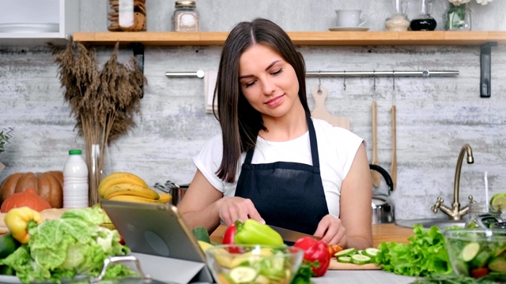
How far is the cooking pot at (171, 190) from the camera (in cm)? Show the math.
Opposite edges: (155, 183), (180, 201)
Physical size ≈ 13.2 cm
Apparent size = sqrt((180 - 155)^2 + (201 - 183)^2) = 31 px
Focal length ≈ 760 px
Depth = focal length * physical size / apparent size = 760 * 13.2 / 31 = 323.6 cm
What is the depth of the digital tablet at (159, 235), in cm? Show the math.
Opposite edges: (101, 201), (205, 261)
Physical size ≈ 22.0 cm
Apparent size = sqrt((205 - 101)^2 + (261 - 201)^2) = 120 px
Depth = focal length * physical size / apparent size = 760 * 22.0 / 120 = 139.3 cm
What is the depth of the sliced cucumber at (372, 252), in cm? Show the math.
Opposite edges: (364, 251), (379, 251)
Physical size ≈ 3.4 cm
Apparent size = 379 - 364 = 15 px
Depth = focal length * physical size / apparent size = 760 * 3.4 / 15 = 172.3 cm
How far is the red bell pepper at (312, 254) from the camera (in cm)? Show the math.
Opposite edges: (300, 238), (324, 274)
Physical size ≈ 8.6 cm
Apparent size = sqrt((324 - 300)^2 + (274 - 238)^2) = 43 px
Depth = focal length * physical size / apparent size = 760 * 8.6 / 43 = 152.0 cm
